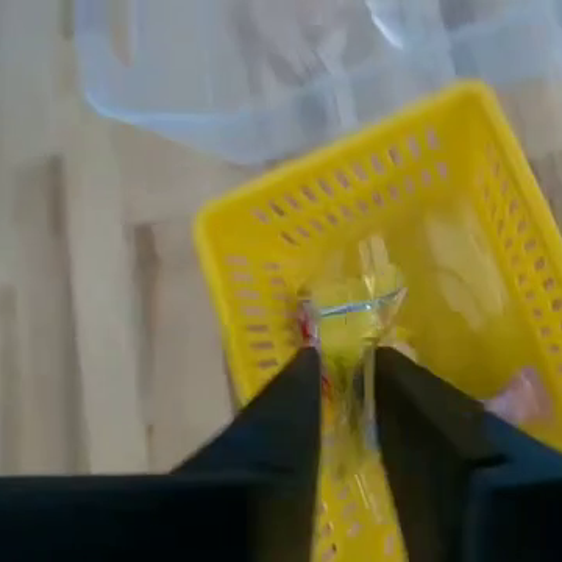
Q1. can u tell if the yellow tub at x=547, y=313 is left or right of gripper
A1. Going by the photo, right.

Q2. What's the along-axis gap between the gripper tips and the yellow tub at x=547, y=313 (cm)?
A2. 6 cm forward.

